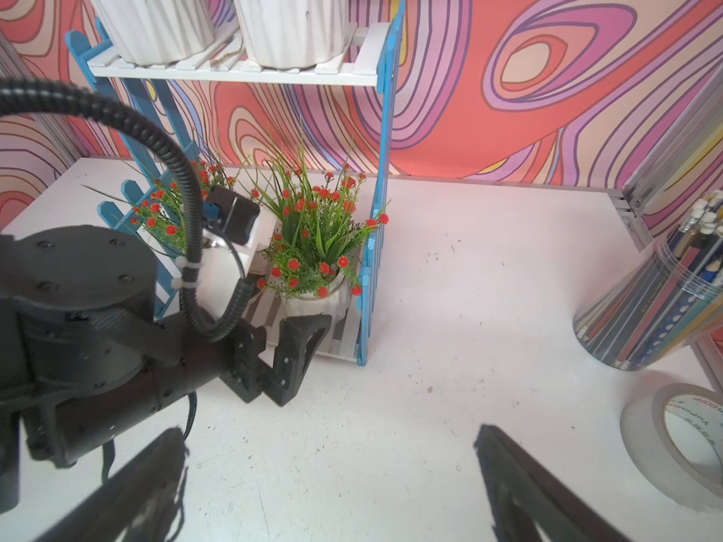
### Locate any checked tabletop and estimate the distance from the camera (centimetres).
I don't see any checked tabletop in this image.

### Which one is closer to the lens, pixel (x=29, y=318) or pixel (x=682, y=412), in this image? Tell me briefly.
Pixel (x=29, y=318) is closer.

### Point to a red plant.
(x=167, y=211)

